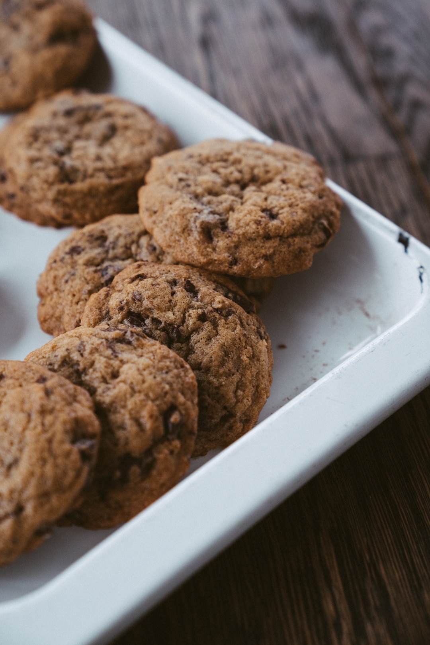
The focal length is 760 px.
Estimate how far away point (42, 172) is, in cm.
29.4
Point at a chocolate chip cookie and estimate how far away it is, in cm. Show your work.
Position in the image: (101, 267)
Edge pixels: (37, 282), (271, 279)
Size in the image = sqrt((271 - 37)^2 + (282 - 279)^2) = 234 px
Physical size: about 8.4 cm
Depth = focal length * physical size / size in the image = 760 * 8.4 / 234 = 27.3 cm
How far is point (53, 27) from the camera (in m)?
0.34
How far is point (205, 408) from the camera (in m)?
0.24
